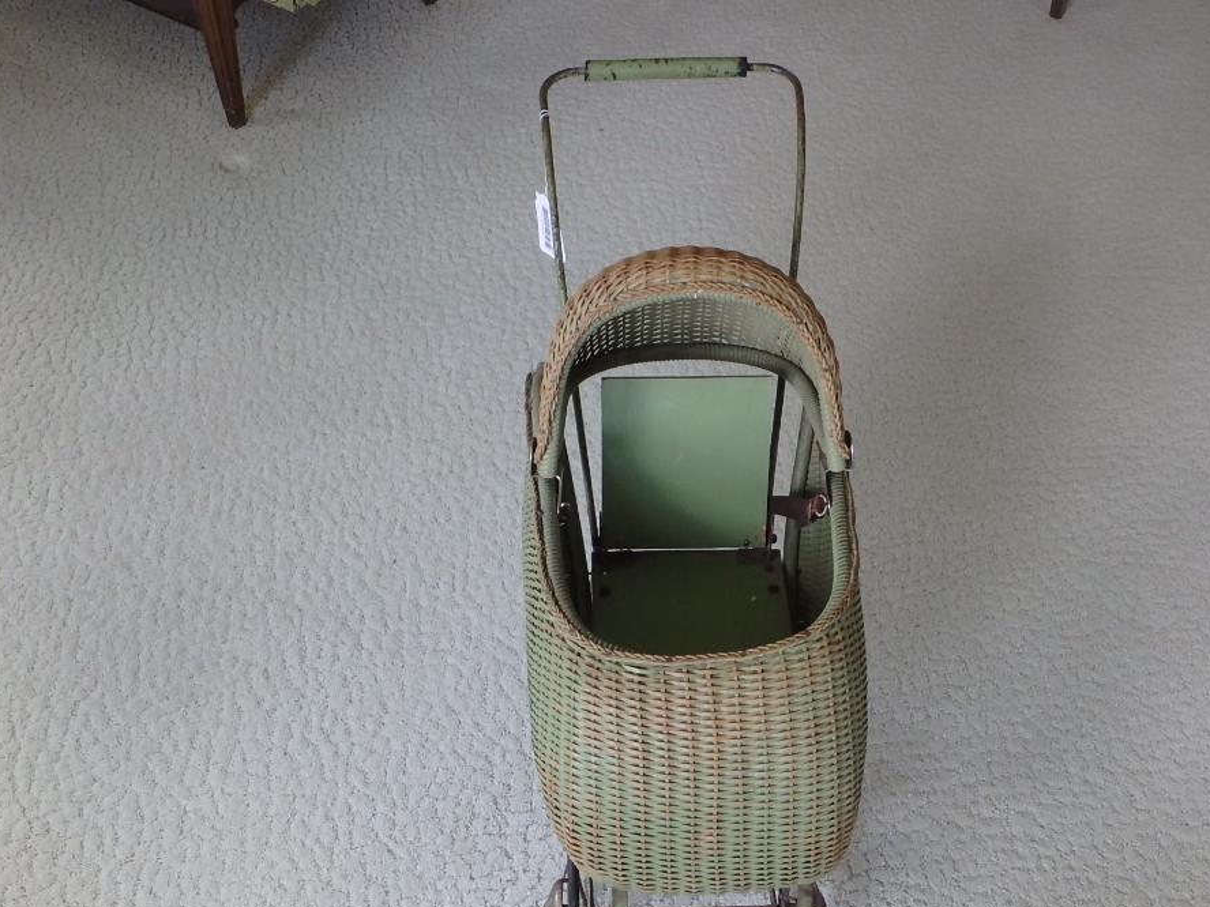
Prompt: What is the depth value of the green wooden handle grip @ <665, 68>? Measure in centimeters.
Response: 170 cm

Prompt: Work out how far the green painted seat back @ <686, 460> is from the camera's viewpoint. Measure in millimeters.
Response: 1881 mm

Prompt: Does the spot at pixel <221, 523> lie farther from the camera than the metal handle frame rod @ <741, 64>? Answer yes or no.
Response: Yes

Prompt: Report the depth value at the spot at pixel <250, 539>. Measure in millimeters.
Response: 2181 mm

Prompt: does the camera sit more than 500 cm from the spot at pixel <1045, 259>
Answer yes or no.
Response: No

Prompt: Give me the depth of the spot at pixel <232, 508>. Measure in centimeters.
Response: 221 cm

